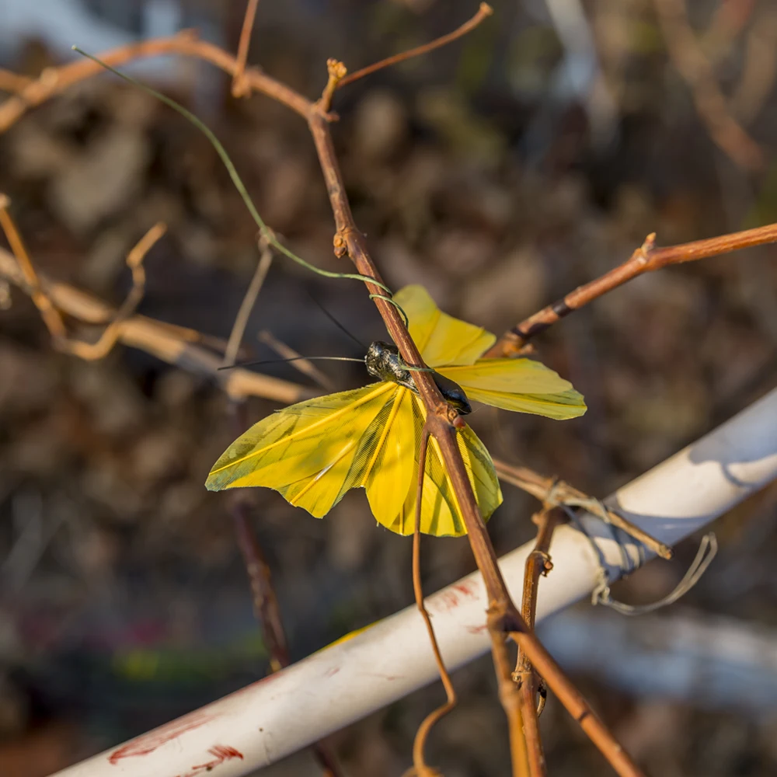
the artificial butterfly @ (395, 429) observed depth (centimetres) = 19.2
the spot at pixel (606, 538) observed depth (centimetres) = 22.3
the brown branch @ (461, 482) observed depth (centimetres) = 17.4
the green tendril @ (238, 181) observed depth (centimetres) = 23.2
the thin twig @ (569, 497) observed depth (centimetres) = 22.8
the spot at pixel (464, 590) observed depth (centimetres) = 21.8
